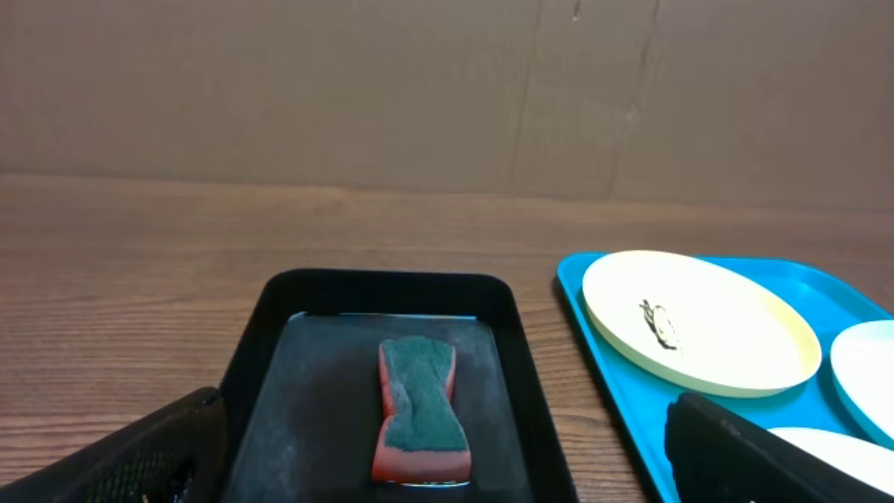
The lateral move that lines the hand up with the sponge at (423, 454) is 1.3cm left.
Distance from the fingertips to the black tray at (299, 386): 23.8cm.
The sideways correction needed to align the end effector with the pale plate at (703, 327) is 22.1cm right.
According to the wrist camera, the sponge at (423, 454) sits relative to the claw's center line at 13.0cm down.
